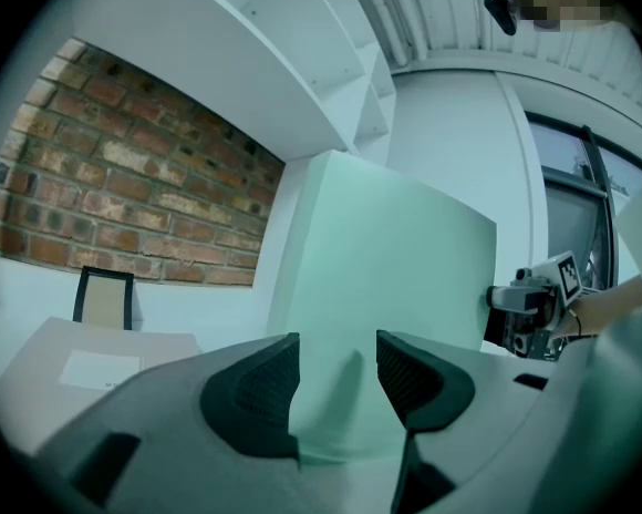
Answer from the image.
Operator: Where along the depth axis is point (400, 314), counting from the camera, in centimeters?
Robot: 11.3 centimeters
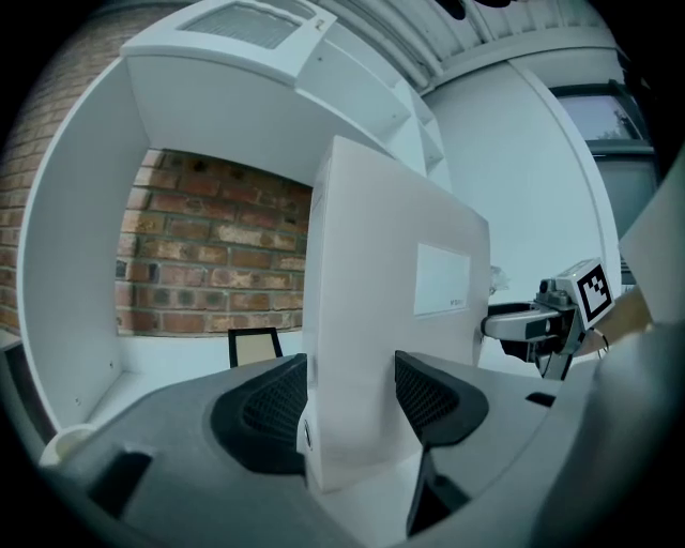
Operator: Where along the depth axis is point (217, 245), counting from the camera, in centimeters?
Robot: 34.5 centimeters
